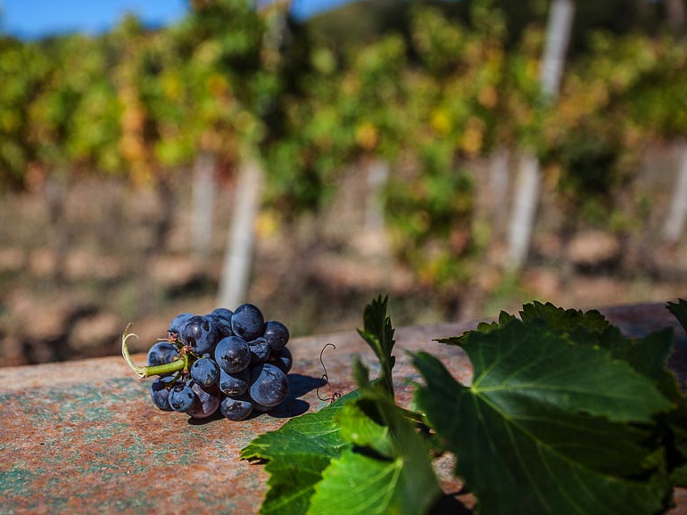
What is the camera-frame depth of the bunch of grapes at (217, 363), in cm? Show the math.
Edge pixels: (121, 355), (292, 355)
True size across the view ~ 8.6 cm
Apparent size = 292 - 121 = 171 px
Focal length ~ 770 px
Depth = focal length * true size / apparent size = 770 * 8.6 / 171 = 38.7 cm
